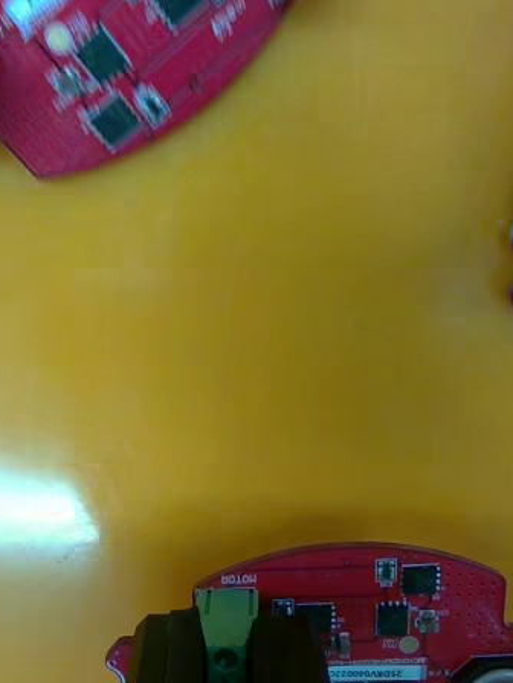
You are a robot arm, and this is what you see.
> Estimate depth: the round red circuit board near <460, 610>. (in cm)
About 11.5 centimeters.
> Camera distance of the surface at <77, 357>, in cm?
Around 10.7 centimeters.
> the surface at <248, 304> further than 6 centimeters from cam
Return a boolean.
True
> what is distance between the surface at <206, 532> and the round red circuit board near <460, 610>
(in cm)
My estimate is 5.1 centimeters.
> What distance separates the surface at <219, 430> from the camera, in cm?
Depth: 11.4 centimeters.
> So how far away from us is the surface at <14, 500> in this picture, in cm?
Roughly 11.7 centimeters from the viewpoint.
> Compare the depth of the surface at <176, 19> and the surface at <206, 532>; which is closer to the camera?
The closer one is the surface at <176, 19>.
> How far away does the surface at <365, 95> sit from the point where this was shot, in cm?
9.4 centimeters, roughly.
